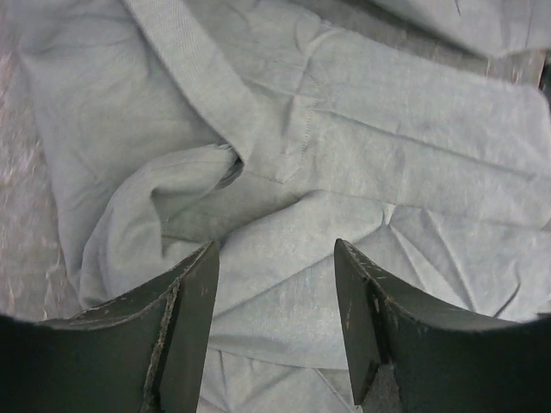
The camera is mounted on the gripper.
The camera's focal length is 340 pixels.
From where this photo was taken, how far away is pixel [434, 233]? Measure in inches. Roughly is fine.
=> About 13 inches.
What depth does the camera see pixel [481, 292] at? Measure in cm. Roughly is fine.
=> Around 30 centimeters.
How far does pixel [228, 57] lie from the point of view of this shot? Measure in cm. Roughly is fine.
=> It's roughly 30 centimeters from the lens.
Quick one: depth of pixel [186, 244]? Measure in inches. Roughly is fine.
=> 10 inches from the camera.
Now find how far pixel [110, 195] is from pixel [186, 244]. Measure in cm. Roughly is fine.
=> The distance is about 7 centimeters.
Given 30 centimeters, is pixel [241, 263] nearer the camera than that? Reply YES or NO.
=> YES.
